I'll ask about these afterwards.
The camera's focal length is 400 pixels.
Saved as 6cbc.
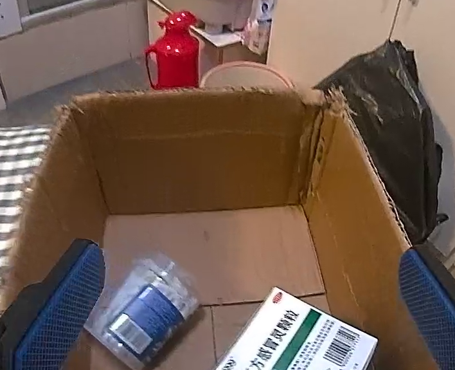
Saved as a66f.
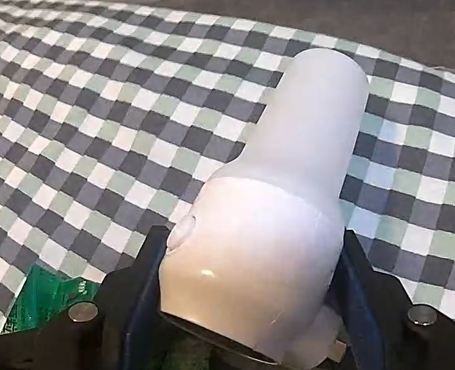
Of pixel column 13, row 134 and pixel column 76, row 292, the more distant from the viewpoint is pixel column 13, row 134.
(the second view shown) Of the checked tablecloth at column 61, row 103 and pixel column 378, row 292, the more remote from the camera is the checked tablecloth at column 61, row 103.
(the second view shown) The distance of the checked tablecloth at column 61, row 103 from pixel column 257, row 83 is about 3.7 inches.
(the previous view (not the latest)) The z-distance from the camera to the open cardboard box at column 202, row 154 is 13.7 inches.
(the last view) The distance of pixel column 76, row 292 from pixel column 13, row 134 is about 3.6 inches.
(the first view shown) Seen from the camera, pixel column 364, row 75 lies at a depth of 26.5 inches.
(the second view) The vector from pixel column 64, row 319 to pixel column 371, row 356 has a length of 2.6 inches.
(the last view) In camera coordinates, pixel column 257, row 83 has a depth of 6.4 inches.
